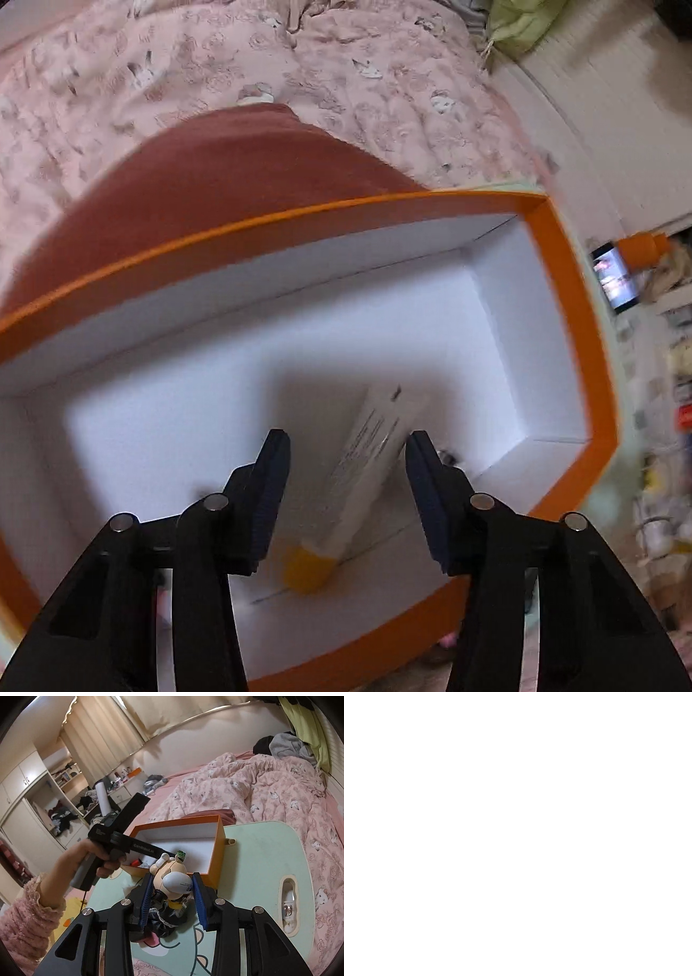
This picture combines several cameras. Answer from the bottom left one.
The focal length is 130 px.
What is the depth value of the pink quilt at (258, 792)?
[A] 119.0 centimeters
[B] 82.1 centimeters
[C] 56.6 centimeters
[C]
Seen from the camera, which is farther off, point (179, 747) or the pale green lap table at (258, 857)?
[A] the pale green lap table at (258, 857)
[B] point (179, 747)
[B]
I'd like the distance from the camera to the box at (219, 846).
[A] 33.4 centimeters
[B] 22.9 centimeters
[B]
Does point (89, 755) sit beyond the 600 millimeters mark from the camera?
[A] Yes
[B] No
[A]
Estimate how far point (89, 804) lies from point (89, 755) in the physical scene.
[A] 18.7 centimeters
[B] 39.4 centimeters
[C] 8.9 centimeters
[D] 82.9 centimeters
[D]
